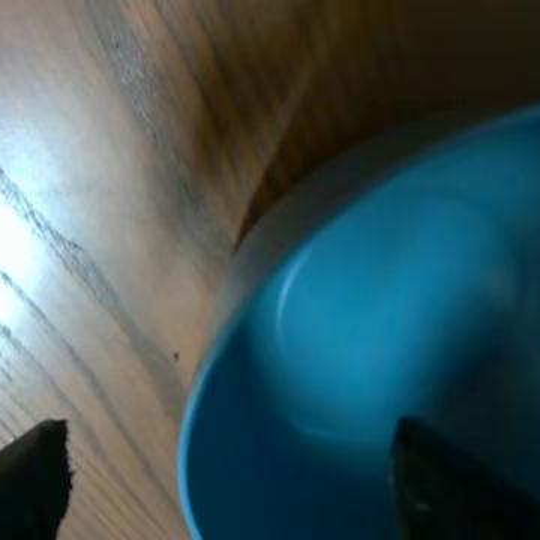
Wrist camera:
- gripper to the blue bowl seen at <461, 293>: go left or go right?
- Right.
- Tell me the distance from the camera to the blue bowl seen at <461, 293>.
- Roughly 174 millimeters.
